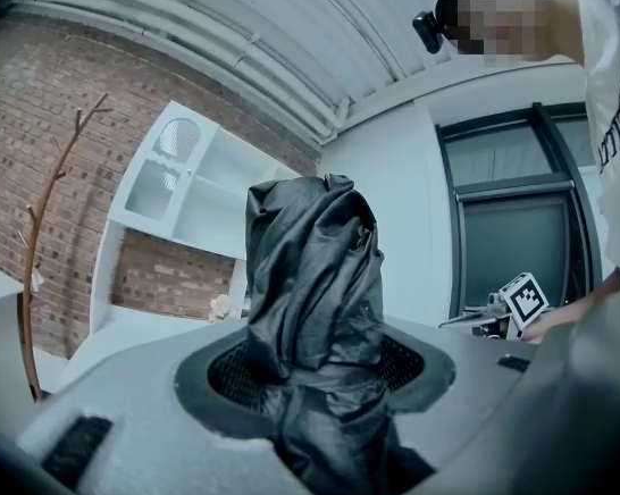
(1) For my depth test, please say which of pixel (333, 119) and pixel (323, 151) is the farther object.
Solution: Pixel (323, 151).
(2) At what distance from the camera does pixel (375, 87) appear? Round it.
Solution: 114 cm.
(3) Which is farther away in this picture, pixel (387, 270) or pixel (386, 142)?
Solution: Pixel (386, 142).
